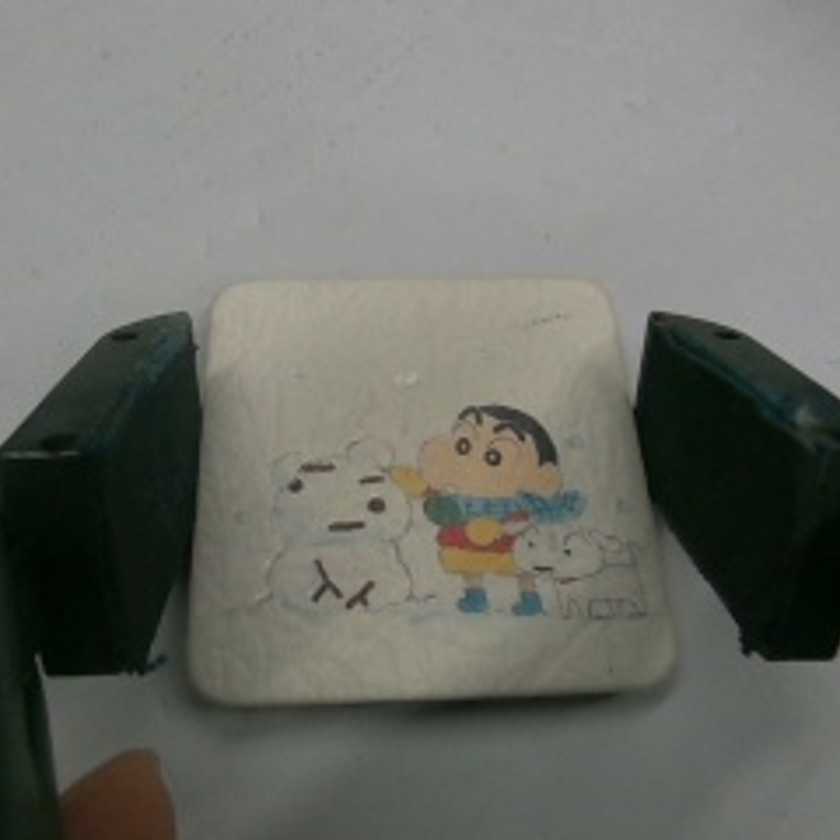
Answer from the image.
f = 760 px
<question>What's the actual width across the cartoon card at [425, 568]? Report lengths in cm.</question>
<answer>5.3 cm or so.</answer>
